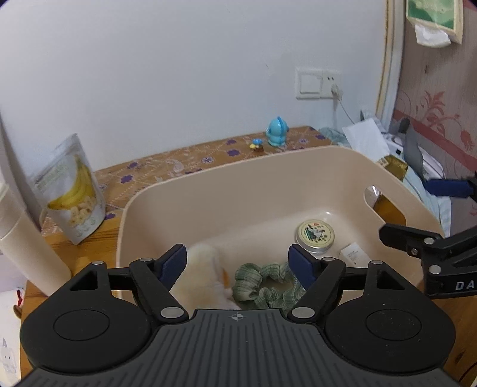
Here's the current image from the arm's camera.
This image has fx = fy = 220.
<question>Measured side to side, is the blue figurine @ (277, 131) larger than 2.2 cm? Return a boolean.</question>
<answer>True</answer>
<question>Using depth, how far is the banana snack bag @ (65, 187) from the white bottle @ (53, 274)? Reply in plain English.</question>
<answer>Straight line: 13.9 cm.</answer>
